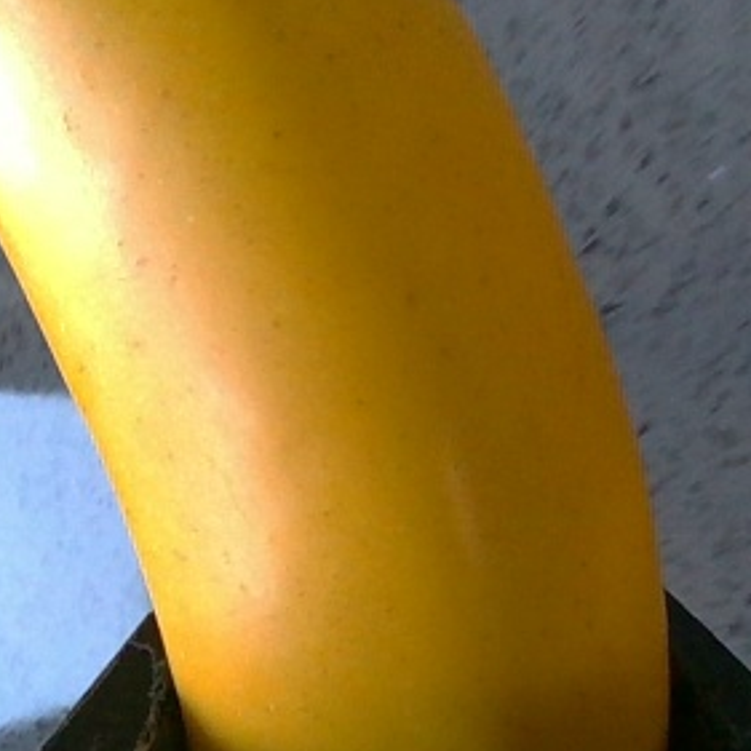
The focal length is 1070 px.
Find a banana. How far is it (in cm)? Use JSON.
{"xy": [196, 65], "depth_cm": 6.8}
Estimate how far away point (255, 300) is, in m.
0.07
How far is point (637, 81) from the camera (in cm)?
20.2
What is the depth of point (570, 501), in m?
0.07
